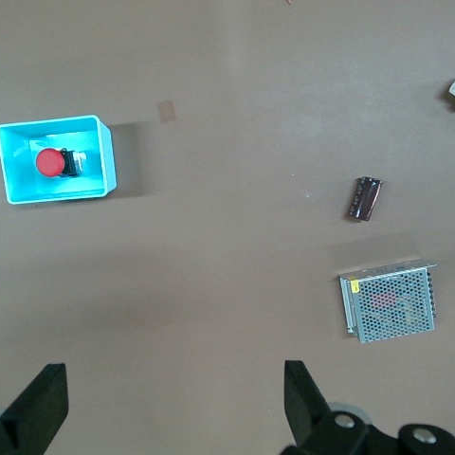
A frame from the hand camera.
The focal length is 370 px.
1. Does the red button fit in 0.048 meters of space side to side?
yes
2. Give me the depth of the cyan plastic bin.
The camera sees the cyan plastic bin at a depth of 0.557 meters.
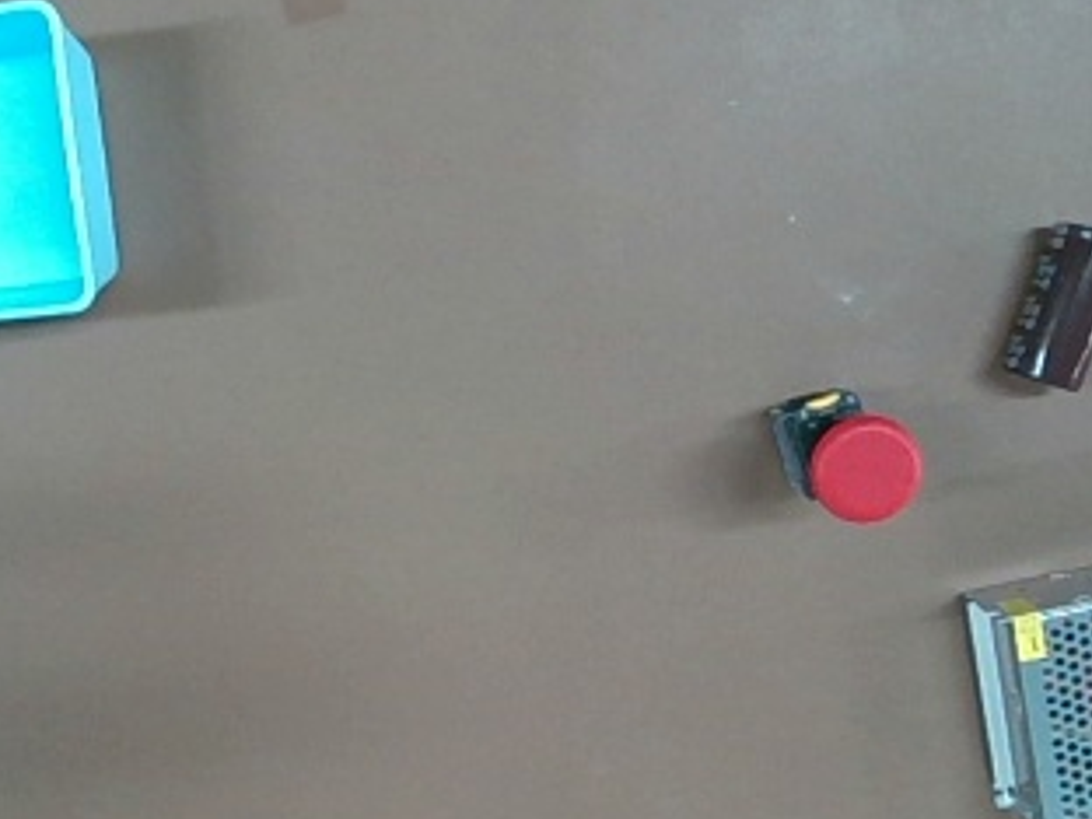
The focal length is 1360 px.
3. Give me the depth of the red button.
The camera sees the red button at a depth of 0.476 meters.
